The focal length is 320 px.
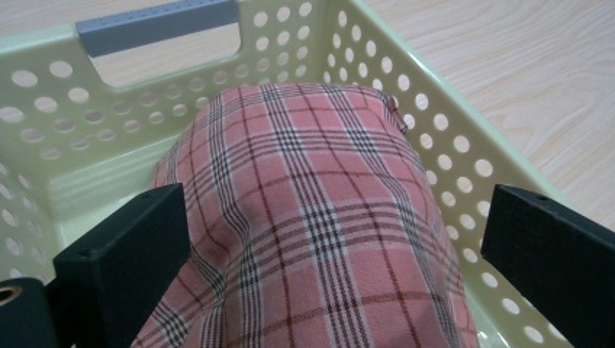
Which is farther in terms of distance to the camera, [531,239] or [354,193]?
[354,193]

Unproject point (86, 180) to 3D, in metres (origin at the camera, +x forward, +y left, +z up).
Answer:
(0.193, 0.136, -0.004)

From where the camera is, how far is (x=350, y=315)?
0.279 ft

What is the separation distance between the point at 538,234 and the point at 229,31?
0.287 metres

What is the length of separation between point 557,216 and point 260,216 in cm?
8.6

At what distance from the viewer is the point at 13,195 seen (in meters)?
0.156

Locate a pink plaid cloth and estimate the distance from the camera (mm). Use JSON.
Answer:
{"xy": [312, 239], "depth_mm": 100}

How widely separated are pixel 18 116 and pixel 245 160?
124 mm

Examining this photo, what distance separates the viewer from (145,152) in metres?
0.205

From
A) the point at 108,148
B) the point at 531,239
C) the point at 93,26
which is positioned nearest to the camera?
the point at 531,239

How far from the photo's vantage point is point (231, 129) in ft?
0.483

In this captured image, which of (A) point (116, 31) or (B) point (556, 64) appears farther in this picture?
(B) point (556, 64)

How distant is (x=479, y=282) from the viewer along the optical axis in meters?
0.172

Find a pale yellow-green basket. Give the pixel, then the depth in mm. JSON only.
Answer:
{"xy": [451, 138], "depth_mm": 156}

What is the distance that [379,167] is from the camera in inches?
4.98

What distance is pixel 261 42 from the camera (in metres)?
0.197

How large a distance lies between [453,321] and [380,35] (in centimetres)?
14.3

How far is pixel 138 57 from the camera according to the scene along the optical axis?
0.851ft

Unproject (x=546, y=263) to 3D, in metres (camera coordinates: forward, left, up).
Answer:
(0.074, -0.057, -0.021)

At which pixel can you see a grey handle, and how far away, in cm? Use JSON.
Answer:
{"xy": [155, 23], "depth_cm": 15.7}
